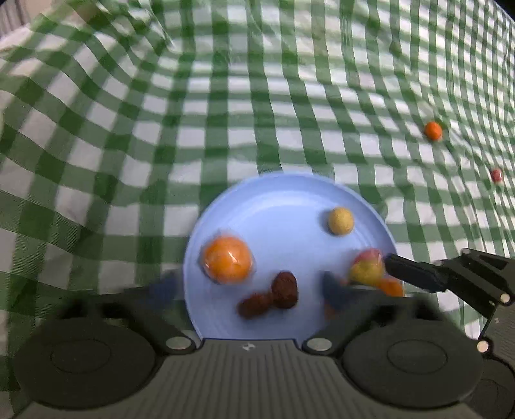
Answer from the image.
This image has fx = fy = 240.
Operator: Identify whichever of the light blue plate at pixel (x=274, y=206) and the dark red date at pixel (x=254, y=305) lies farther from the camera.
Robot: The light blue plate
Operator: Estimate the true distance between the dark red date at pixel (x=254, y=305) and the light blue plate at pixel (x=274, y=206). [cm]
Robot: 9.4 cm
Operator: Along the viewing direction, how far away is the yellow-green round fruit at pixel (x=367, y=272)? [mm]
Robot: 189 mm
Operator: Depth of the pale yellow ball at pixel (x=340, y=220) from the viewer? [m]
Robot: 0.215 m
